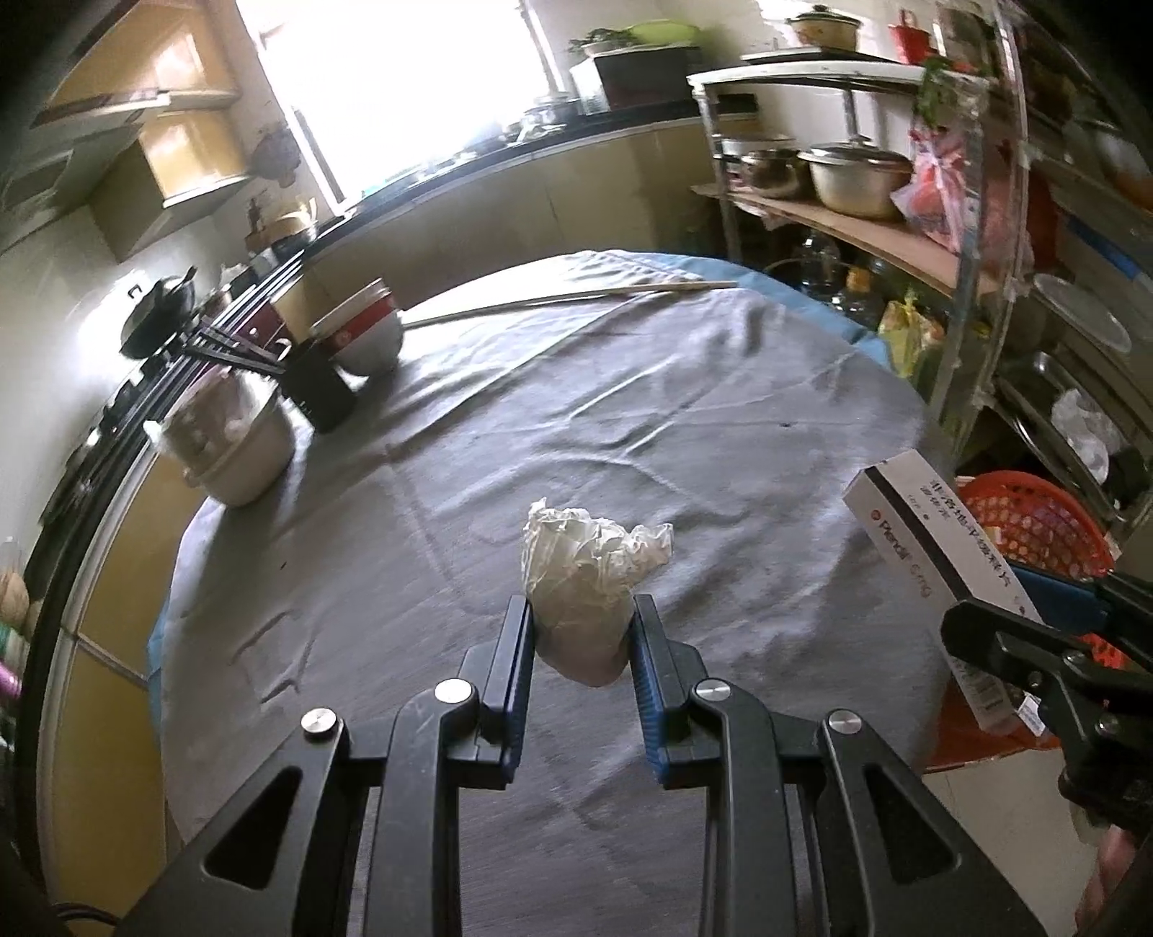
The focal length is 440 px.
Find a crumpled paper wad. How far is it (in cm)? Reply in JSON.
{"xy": [588, 577], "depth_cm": 11.0}
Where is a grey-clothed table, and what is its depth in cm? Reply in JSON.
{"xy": [649, 404], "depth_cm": 34.3}
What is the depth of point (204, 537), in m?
0.45
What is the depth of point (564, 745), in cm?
20.0
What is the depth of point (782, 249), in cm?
102.8
